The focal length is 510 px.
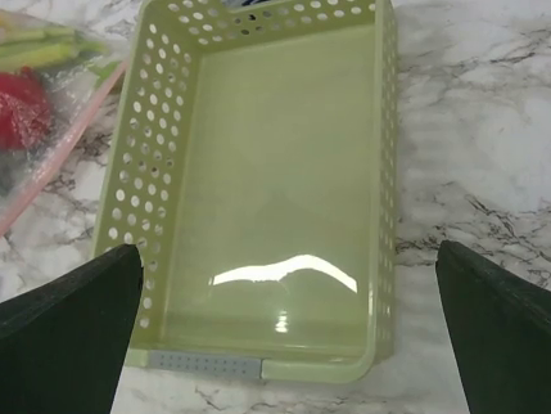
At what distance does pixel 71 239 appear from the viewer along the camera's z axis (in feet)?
1.63

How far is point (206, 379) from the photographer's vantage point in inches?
15.39

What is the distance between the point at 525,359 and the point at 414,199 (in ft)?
0.92

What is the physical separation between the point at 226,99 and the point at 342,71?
0.11 metres

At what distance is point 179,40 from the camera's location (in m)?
0.45

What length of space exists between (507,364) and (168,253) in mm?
361

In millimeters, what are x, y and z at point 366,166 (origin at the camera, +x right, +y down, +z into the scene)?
(70, -31, 380)

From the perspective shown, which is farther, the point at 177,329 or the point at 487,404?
the point at 177,329

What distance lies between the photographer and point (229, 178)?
43.2 cm

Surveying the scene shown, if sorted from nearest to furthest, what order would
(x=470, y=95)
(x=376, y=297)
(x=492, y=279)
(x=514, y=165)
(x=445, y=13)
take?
(x=492, y=279) → (x=376, y=297) → (x=514, y=165) → (x=470, y=95) → (x=445, y=13)

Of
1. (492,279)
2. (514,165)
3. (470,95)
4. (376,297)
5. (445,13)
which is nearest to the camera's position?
(492,279)

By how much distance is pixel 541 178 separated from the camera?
12.82 inches

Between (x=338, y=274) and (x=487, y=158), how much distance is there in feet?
0.44

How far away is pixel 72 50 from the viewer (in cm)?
53.9

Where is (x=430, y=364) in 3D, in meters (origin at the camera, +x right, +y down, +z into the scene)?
(0.101, 0.102, 0.324)

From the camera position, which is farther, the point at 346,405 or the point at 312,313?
the point at 312,313

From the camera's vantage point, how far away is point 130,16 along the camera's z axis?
562mm

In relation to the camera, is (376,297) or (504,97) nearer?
(376,297)

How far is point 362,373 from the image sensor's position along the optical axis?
0.857 ft

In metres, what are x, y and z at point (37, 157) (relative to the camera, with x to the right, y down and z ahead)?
(-0.232, -0.049, 0.505)

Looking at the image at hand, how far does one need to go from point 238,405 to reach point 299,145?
203 millimetres

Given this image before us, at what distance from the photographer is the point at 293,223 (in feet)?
1.29

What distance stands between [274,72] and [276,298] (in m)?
0.20
